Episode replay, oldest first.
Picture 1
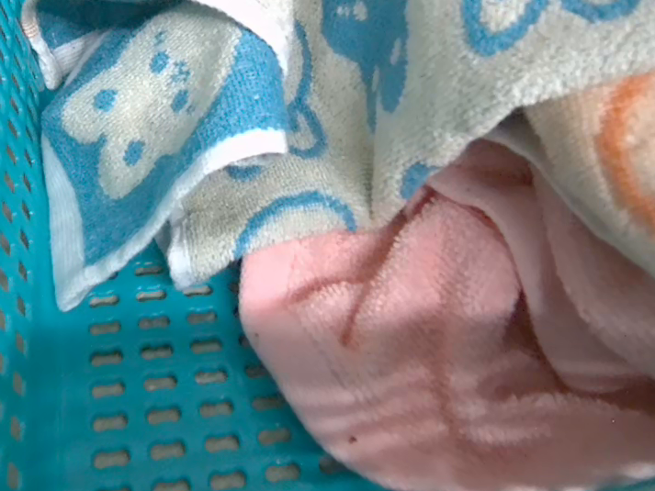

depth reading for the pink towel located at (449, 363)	7 inches.
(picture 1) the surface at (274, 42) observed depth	7 inches.
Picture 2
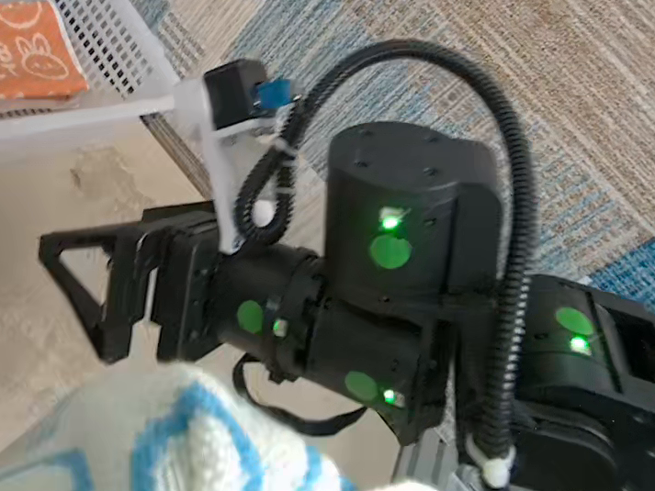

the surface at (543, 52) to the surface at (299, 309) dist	15 inches.
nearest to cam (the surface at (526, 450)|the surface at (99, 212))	The surface at (526, 450).
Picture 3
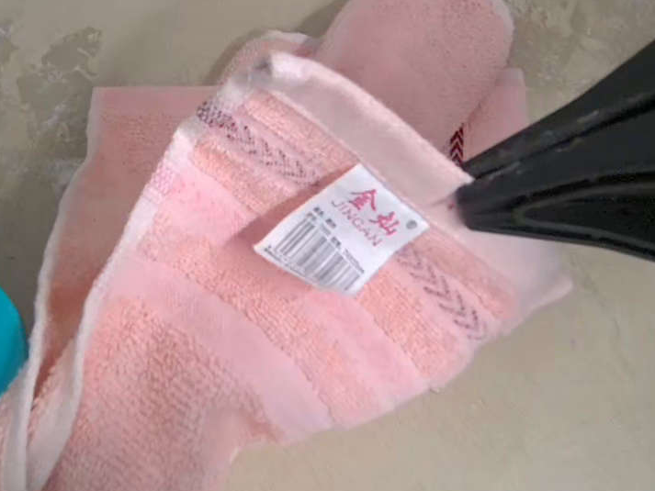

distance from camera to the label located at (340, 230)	7 inches.
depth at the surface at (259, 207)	7 inches.
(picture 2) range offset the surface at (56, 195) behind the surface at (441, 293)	10 inches.
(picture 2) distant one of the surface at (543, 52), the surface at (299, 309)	The surface at (543, 52).
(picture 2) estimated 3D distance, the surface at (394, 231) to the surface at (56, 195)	16 inches.
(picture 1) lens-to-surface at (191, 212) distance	7 inches.
